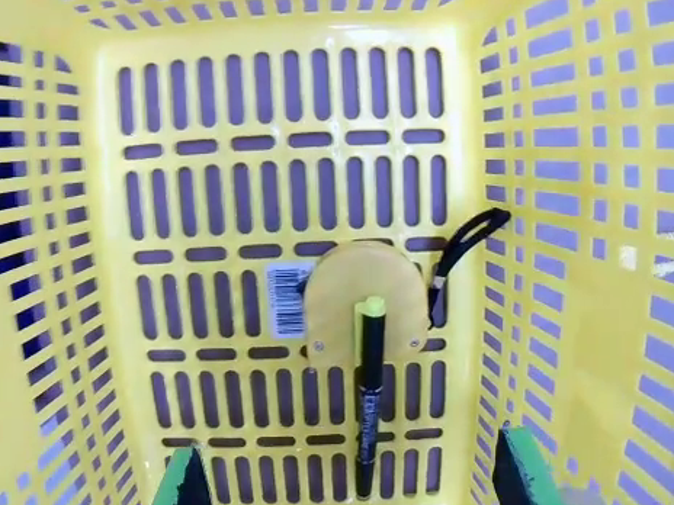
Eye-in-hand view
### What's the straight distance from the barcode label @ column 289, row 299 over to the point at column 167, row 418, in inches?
3.9 inches

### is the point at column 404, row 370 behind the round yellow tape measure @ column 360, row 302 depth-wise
yes

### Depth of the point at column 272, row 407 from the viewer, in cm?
27.3 centimeters

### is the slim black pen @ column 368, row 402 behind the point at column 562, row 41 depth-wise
yes

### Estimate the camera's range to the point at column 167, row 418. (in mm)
271 millimeters

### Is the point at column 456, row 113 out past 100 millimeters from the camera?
yes

